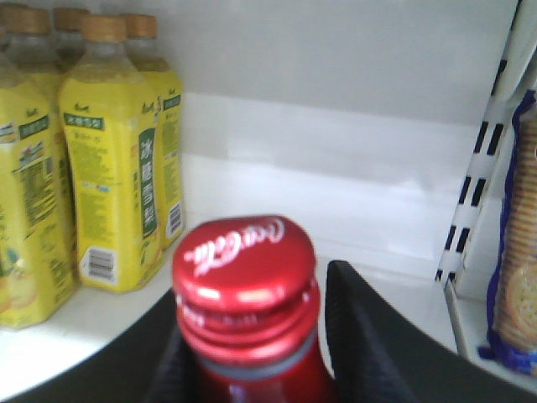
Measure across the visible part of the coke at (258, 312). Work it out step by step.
Real size ≈ 2.7 cm
Edges: (178, 324), (319, 304)
Apparent size = √((319 − 178)² + (324 − 304)²) = 142 px
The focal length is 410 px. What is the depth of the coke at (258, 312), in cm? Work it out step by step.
Depth = focal length × real size ÷ apparent size = 410 × 2.7 ÷ 142 = 7.8 cm
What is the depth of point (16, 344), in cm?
28.8
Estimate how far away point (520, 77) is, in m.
0.29
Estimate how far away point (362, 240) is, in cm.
41.4
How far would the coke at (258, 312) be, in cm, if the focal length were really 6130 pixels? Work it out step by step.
Depth = focal length × real size ÷ apparent size = 6130 × 2.7 ÷ 142 = 116.6 cm
